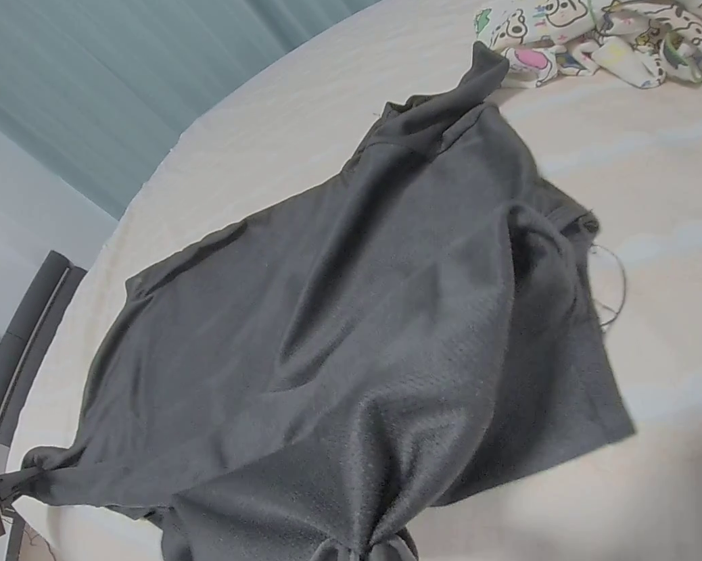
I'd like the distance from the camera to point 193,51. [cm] 143.1 cm.
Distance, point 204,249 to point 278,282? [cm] 16.0 cm.
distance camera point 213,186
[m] 0.563 m.
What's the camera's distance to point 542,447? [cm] 11.6 cm.
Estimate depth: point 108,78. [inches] 59.4 in.
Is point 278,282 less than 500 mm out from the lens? Yes.
